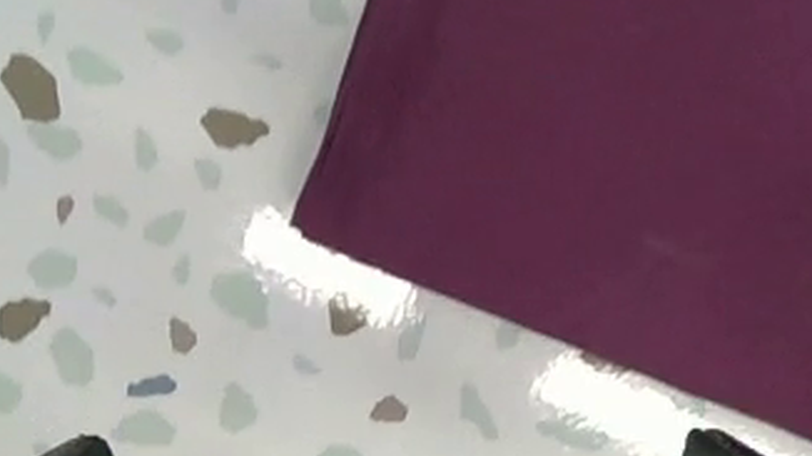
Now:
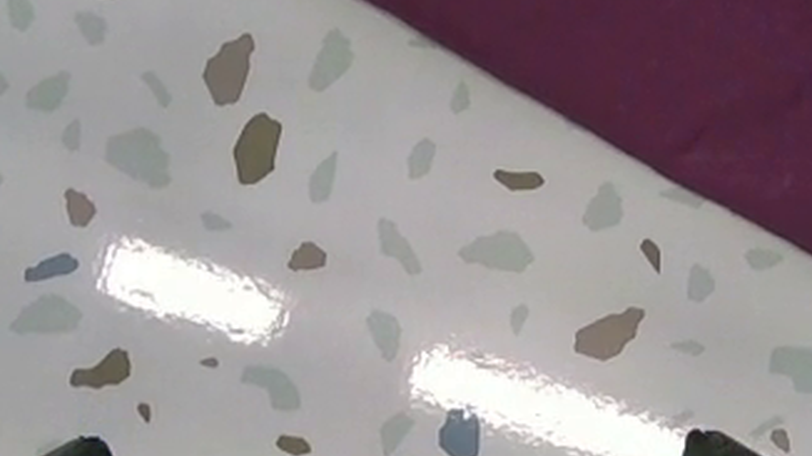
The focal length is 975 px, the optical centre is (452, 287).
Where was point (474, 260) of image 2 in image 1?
[551, 434]
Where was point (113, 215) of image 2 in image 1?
[212, 347]
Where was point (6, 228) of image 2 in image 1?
[115, 345]
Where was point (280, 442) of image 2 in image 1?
out of view
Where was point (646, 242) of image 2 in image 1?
hidden
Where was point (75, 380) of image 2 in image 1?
out of view
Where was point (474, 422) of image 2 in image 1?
out of view
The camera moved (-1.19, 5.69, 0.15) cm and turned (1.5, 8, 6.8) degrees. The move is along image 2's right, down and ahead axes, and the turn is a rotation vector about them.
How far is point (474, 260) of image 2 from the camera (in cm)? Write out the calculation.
In image 1: (551, 434)
Lens distortion: small
Without the rotation = (551, 434) rotated by (-1.5, -8, -6.8) degrees = (433, 455)
Disparity in y = 455 − 260 = 195 px
Pixels from centre = 455 − 287 = 168 px
Depth = (focal length × move down − pixels from centre × move ahead) ÷ disparity = (975 × 5.69 − 168 × 0.15) ÷ 195 = (5547.75 − 25.2) ÷ 195 = 5522.55 ÷ 195 = 28.3 cm
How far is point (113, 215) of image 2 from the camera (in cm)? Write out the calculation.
In image 1: (212, 347)
Lens distortion: small
Without the rotation = (212, 347) rotated by (-1.5, -8, -6.8) degrees = (72, 414)
Disparity in y = 414 − 215 = 199 px
Pixels from centre = 414 − 287 = 127 px
Depth = (focal length × move down − pixels from centre × move ahead) ÷ disparity = (975 × 5.69 − 127 × 0.15) ÷ 199 = (5547.75 − 19.05) ÷ 199 = 5528.7 ÷ 199 = 27.8 cm
